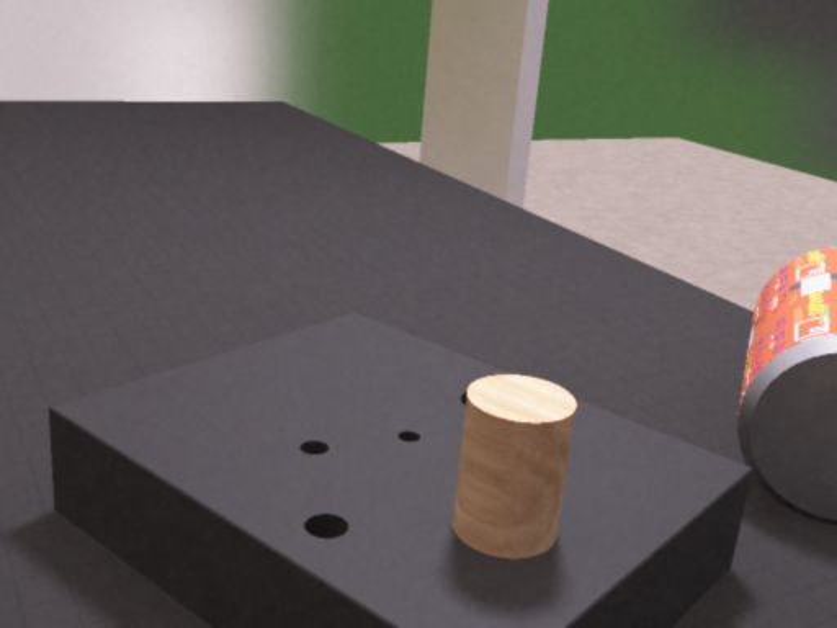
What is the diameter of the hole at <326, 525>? 1.1 cm.
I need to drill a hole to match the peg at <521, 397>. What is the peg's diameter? 2.5 cm.
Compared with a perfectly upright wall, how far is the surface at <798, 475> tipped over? 0 degrees.
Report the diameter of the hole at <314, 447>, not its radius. 0.8 cm.
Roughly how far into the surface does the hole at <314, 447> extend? 0.4 cm.
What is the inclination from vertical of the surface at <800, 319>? 53 degrees.
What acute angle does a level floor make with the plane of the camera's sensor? 70 degrees.
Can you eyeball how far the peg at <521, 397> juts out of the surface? 3.5 cm.
